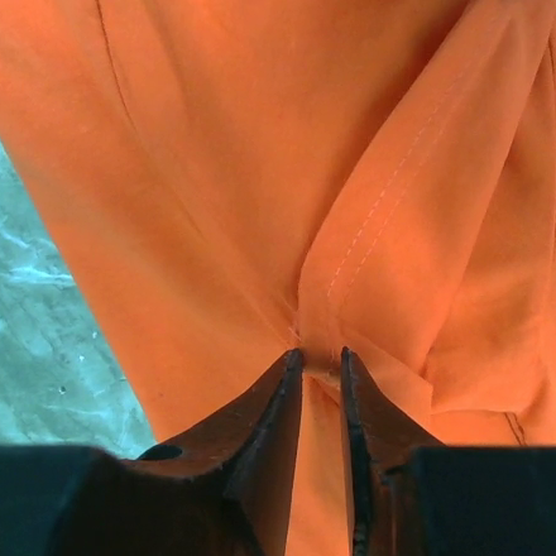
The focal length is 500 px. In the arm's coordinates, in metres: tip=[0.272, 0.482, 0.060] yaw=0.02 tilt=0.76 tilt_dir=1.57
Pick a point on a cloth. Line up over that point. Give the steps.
Cloth: pixel (451, 190)
Going straight down, the gripper lands at: (321, 349)
Gap right in the image ≈ 0.044 m
Gap up in the image ≈ 0.053 m
Image right, in the arm's axes = (cos(yaw), sin(yaw)) = (cos(0.02), sin(0.02)) = (1.000, 0.020)
Image up, in the arm's axes = (-sin(yaw), cos(yaw)) = (-0.020, 1.000)
Move = gap right × image right + gap up × image up = 0.044 × (1.000, 0.020) + 0.053 × (-0.020, 1.000) = (0.043, 0.054) m
Goal = tip + move = (0.272, 0.482) + (0.043, 0.054) = (0.315, 0.536) m
Distance to move = √(0.043² + 0.054²) = 0.069 m
Lined up to begin with (within 0.02 m)? 0.069 ≥ 0.02, so no
